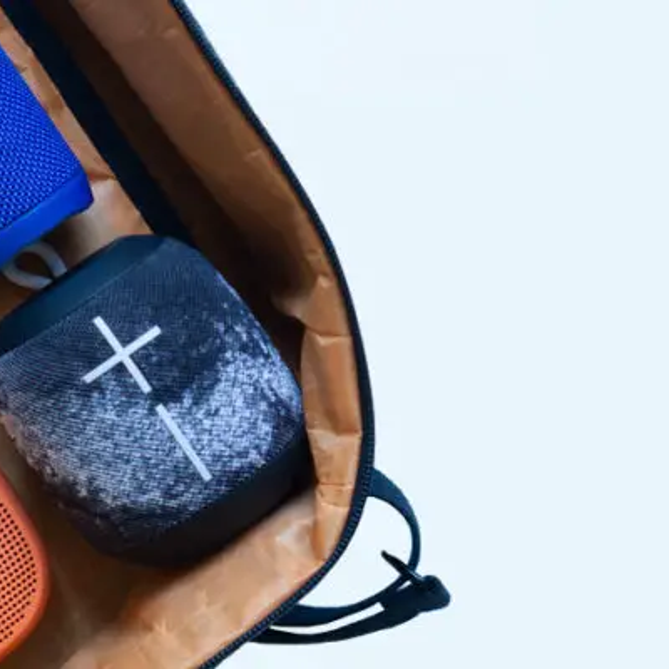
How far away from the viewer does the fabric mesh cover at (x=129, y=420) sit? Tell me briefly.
0.574 m, roughly.
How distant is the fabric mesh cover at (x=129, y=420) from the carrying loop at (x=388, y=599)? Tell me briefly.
roughly 0.108 m
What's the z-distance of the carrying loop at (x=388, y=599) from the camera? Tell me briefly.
Roughly 0.584 m.
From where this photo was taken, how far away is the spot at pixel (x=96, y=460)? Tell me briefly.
Looks like 0.576 m.
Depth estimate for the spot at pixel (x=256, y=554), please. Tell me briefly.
0.596 m, roughly.
